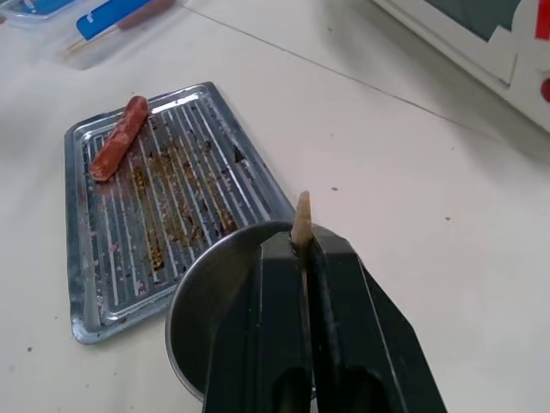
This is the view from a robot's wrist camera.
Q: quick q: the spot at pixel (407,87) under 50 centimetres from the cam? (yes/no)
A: yes
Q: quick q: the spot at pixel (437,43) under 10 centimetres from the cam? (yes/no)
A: no
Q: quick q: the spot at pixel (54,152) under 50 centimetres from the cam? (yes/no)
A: yes
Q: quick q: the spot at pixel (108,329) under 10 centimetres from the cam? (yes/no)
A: no
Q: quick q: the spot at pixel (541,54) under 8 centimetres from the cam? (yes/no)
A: no
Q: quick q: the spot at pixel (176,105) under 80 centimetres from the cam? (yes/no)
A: yes
